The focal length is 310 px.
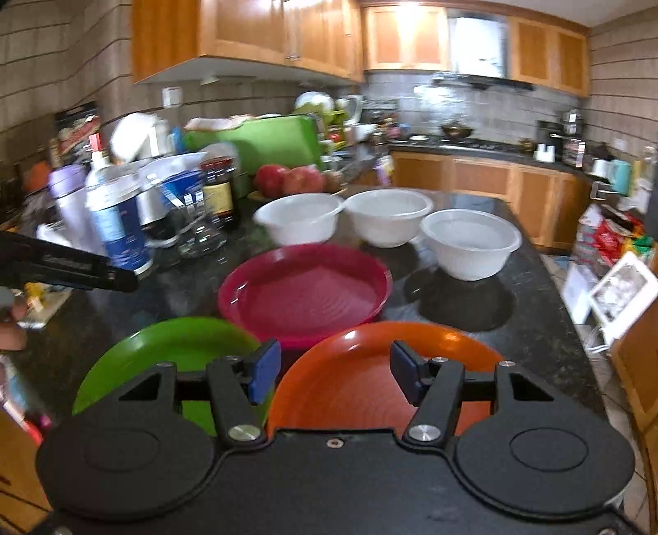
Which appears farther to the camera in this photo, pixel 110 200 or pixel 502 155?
pixel 502 155

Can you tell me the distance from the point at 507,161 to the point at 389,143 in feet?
3.348

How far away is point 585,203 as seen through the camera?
2002mm

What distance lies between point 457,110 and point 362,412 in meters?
3.100

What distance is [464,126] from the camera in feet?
7.781

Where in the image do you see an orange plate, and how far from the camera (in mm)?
(370, 379), 227 mm

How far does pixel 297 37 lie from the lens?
42.11 inches

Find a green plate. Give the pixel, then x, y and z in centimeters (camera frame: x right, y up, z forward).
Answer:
[164, 354], at (-16.5, -7.9, 25.3)

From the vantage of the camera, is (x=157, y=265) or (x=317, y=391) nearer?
(x=317, y=391)

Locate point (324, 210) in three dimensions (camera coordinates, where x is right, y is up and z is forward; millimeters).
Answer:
(-19, 92, 464)

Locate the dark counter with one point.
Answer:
(530,312)

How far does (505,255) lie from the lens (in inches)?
11.69

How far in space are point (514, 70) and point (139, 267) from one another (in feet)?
9.597

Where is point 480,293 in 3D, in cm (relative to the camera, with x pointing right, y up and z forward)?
(16.7, -2.6, 33.0)

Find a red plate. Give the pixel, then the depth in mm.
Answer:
[304,292], 346 mm

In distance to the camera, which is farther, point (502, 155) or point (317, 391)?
point (502, 155)

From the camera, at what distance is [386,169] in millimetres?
2059

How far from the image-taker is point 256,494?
1.60 inches

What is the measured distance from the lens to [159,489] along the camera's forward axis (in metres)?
0.036

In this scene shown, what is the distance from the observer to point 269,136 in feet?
2.287

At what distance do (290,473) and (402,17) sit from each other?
3.017m
